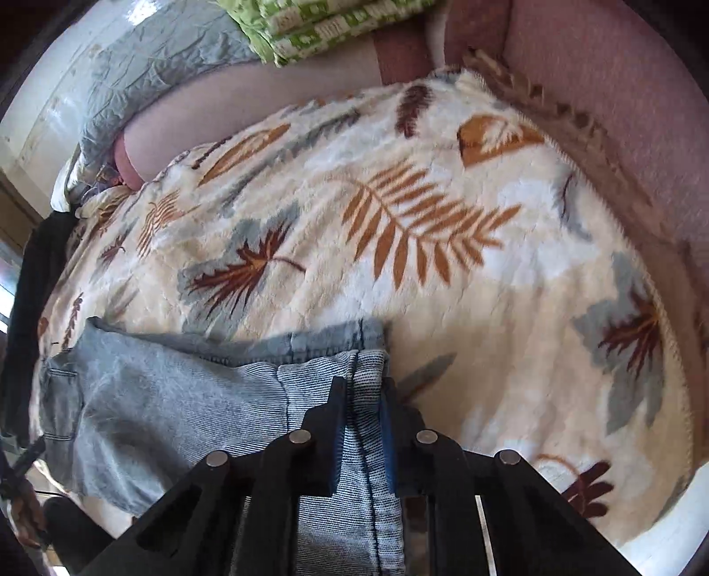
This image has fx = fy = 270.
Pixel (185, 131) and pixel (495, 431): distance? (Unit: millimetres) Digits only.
712
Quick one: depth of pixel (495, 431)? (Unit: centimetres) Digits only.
13.2
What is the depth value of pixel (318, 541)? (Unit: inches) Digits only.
4.6
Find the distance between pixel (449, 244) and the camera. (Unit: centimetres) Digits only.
20.0
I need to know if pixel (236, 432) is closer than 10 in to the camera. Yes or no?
yes
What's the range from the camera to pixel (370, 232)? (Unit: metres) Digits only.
0.220
